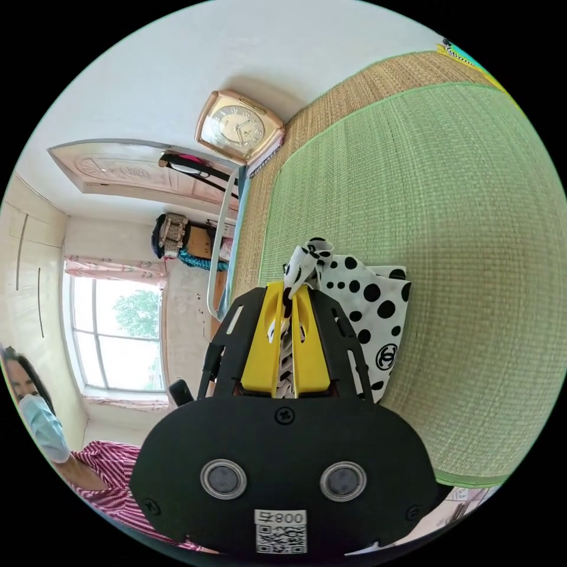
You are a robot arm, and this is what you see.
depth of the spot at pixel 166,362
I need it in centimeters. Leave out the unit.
188.4
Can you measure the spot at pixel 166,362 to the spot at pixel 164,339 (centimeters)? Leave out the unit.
36.8
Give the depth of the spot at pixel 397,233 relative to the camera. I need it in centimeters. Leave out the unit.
16.2
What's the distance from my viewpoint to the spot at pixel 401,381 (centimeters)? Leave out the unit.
13.8
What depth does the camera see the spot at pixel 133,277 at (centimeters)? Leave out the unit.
148.1
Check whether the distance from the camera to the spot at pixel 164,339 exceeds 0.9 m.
yep
